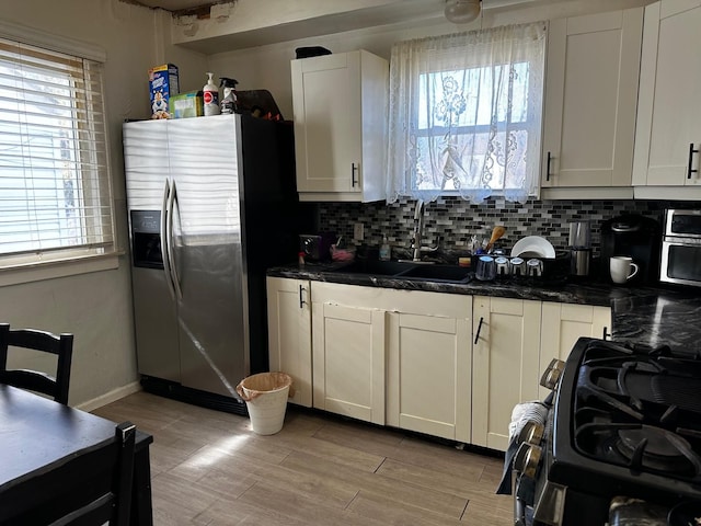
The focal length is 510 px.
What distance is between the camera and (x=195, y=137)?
112 inches

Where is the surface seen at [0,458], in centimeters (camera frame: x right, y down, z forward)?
(-75, 42, 109)

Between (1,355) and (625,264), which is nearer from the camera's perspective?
(1,355)

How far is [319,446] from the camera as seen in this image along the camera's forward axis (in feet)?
8.70

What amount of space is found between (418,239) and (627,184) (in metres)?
1.11

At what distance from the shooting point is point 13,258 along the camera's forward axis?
2.67 metres

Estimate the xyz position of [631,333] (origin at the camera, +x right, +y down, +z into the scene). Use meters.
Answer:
(0.90, 0.23, 1.64)

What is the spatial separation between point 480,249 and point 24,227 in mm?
2436

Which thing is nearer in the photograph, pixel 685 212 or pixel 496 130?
pixel 685 212

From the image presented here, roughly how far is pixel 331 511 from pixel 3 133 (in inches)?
95.7

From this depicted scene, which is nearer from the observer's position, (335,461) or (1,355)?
(1,355)

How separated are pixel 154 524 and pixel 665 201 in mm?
2723

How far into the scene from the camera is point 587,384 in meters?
1.09

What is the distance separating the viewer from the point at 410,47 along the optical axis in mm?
2842

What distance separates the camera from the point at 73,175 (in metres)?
2.94

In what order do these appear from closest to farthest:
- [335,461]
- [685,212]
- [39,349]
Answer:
[39,349] → [685,212] → [335,461]

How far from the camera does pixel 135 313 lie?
3324 mm

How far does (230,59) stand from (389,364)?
94.4 inches

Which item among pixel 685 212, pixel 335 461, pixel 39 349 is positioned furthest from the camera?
pixel 335 461

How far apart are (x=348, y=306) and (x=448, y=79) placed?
1.33 metres

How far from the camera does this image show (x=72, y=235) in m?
2.95

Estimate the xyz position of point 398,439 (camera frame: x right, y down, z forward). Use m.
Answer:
(0.25, 0.94, 2.70)

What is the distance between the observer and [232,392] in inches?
118
